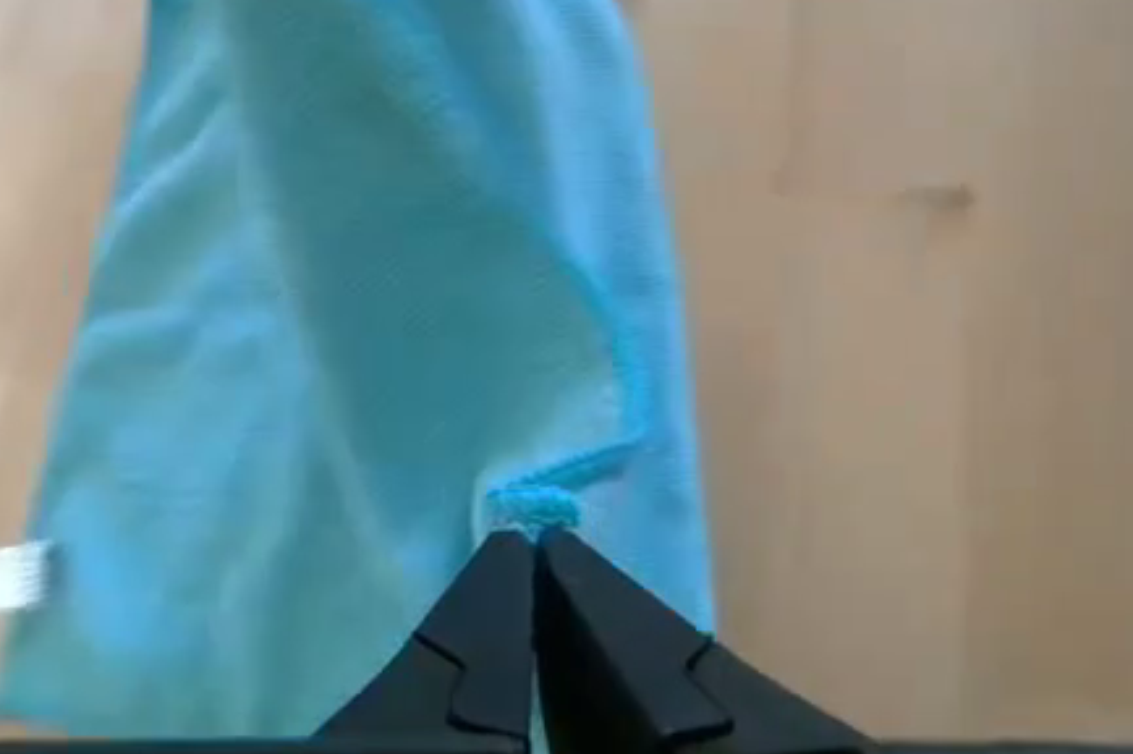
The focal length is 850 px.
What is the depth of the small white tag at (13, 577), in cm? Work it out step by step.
Actual span: about 2.2 cm
Edge pixels: (13, 545), (13, 613)
Span in pixels = 613 - 545 = 68 px
Depth = focal length * actual span / span in pixels = 850 * 2.2 / 68 = 27.5 cm
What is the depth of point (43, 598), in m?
0.28
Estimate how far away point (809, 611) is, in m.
0.20
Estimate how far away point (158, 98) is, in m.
0.33
